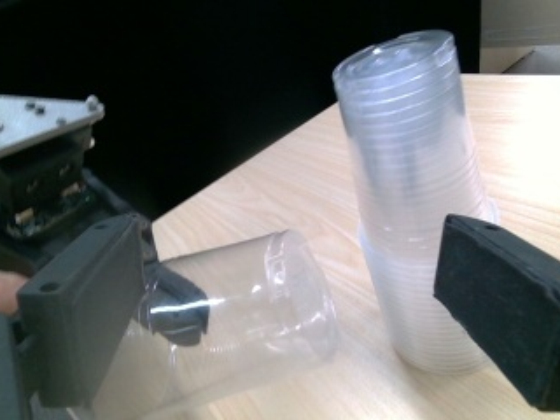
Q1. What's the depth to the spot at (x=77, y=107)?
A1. 18.5 cm.

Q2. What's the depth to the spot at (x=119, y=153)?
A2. 109.2 cm.

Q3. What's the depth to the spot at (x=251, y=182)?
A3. 52.5 cm.

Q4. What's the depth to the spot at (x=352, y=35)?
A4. 127.5 cm.

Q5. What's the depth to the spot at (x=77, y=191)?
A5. 21.0 cm.

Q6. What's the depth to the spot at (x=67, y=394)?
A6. 6.6 cm.

